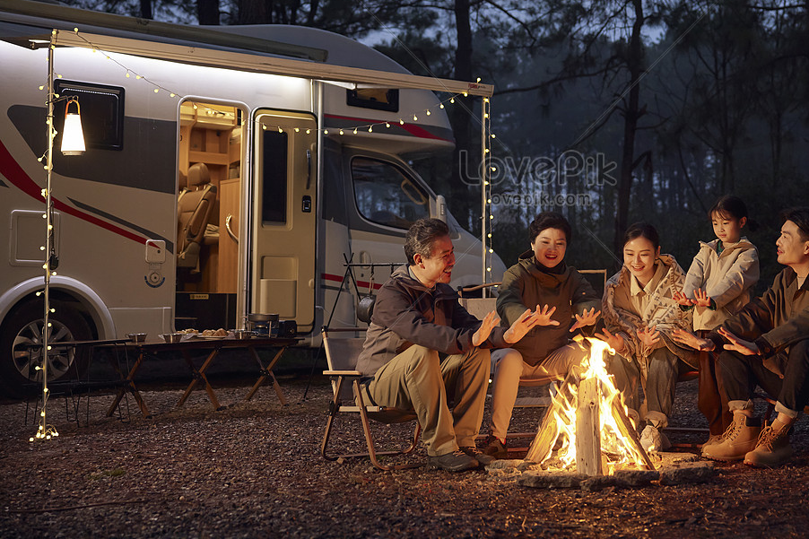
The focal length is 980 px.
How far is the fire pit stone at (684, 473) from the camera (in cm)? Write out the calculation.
Endpoints: (659, 475), (716, 470)
Actual size ≈ 23.0 cm
Size in pixels = sqrt((716 - 659)^2 + (475 - 470)^2) = 57 px
Distance = focal length * actual size / size in pixels = 980 * 23.0 / 57 = 395.4 cm
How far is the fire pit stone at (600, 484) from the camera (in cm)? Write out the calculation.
Endpoints: (579, 484), (616, 481)
Actual size ≈ 14.4 cm
Size in pixels = sqrt((616 - 579)^2 + (484 - 481)^2) = 37 px
Distance = focal length * actual size / size in pixels = 980 * 14.4 / 37 = 381.4 cm
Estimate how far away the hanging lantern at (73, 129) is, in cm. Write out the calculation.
Endpoints: (73, 96), (73, 155)
Actual size ≈ 36.8 cm
Size in pixels = 155 - 96 = 59 px
Distance = focal length * actual size / size in pixels = 980 * 36.8 / 59 = 611.3 cm
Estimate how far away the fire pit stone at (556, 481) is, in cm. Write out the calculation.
Endpoints: (518, 478), (585, 478)
Actual size ≈ 26.1 cm
Size in pixels = 585 - 518 = 67 px
Distance = focal length * actual size / size in pixels = 980 * 26.1 / 67 = 381.8 cm
